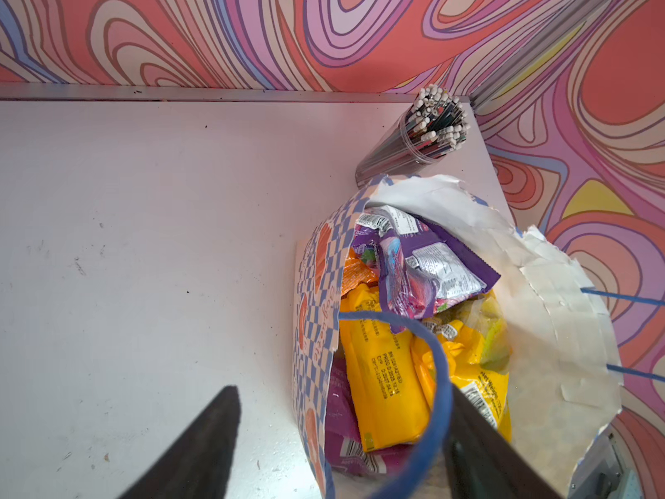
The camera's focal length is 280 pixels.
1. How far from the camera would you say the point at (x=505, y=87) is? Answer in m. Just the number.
0.678
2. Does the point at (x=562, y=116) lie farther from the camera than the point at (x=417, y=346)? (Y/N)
Y
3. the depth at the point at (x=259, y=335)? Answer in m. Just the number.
0.387
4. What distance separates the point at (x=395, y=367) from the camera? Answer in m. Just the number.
0.245
